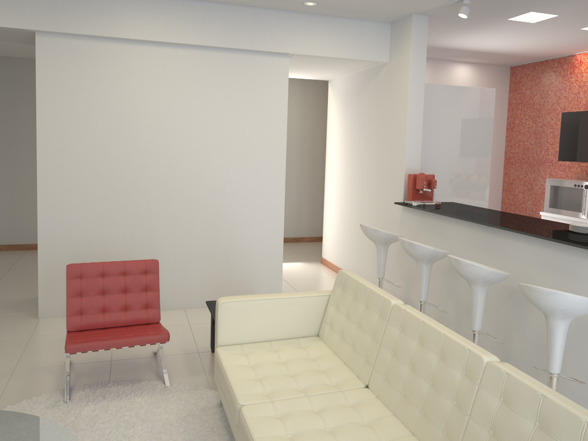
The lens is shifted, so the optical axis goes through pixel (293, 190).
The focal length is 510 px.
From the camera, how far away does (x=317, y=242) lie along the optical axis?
31.1 feet

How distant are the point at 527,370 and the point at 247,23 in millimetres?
4066

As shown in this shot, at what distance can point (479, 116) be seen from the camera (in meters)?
5.89

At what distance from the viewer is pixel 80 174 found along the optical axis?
4992 mm

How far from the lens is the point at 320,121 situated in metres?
9.35

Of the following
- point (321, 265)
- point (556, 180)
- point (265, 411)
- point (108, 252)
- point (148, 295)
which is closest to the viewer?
point (265, 411)

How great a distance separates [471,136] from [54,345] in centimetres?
480

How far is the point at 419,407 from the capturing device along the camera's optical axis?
2398 millimetres

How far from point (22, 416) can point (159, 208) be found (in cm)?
291

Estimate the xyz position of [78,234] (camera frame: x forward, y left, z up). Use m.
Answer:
(5.04, 2.13, -0.44)

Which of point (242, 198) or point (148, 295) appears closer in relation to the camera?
point (148, 295)

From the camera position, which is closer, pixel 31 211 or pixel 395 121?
pixel 395 121

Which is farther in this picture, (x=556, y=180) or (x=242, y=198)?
(x=556, y=180)

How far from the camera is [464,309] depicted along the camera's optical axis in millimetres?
4477

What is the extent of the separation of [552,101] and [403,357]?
6255 millimetres

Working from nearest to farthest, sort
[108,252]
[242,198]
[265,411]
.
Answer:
[265,411], [108,252], [242,198]

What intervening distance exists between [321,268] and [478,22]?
3889 mm

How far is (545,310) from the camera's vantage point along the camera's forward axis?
2977 millimetres

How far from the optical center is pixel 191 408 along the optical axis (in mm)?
3396

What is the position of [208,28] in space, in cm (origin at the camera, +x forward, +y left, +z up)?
(515, 86, 164)

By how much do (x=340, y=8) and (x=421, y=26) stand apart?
0.89 meters

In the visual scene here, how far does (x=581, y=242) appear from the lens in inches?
130

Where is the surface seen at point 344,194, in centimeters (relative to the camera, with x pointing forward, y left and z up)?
(699, -69, -6)
